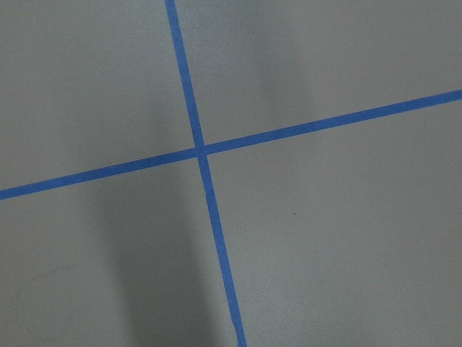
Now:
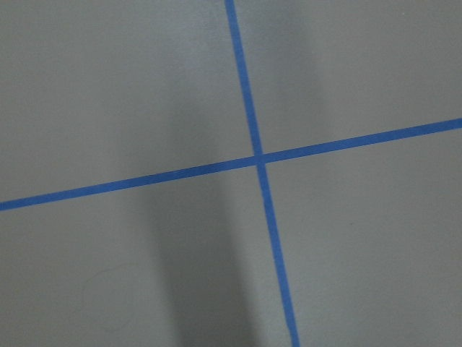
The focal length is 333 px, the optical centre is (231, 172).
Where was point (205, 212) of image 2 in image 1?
[145, 207]
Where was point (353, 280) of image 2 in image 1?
[298, 272]
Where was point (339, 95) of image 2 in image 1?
[281, 84]
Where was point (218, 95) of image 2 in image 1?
[156, 83]
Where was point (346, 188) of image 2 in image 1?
[290, 178]
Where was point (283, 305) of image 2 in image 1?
[228, 300]
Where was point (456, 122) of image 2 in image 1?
[397, 110]
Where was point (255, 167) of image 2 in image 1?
[196, 159]
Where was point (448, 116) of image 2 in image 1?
[389, 103]
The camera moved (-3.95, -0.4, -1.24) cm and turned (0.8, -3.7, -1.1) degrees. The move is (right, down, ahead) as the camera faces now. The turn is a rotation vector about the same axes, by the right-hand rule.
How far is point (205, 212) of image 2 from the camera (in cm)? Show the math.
Match in image 1: (145, 207)
Lens distortion: small
With the camera's turn undone = (145, 207) rotated by (-0.8, 3.7, 1.1) degrees = (167, 210)
Shift in x = 167 - 205 = -38 px
Pixels from centre = 167 - 231 = -64 px
Depth = (focal length * move right - pixels from centre * move ahead) / shift = (333 * (-3.95) - (-64) * (-1.24)) / (-38) = (-1315.35 - 79.36) / (-38) = -1394.71 / (-38) = 36.7 cm
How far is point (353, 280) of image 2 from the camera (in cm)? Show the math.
Match in image 1: (298, 272)
Lens distortion: small
With the camera's turn undone = (298, 272) rotated by (-0.8, 3.7, 1.1) degrees = (319, 280)
Shift in x = 319 - 353 = -34 px
Pixels from centre = 319 - 231 = 88 px
Depth = (focal length * move right - pixels from centre * move ahead) / shift = (333 * (-3.95) - 88 * (-1.24)) / (-34) = (-1315.35 - (-109.12)) / (-34) = -1206.23 / (-34) = 35.5 cm
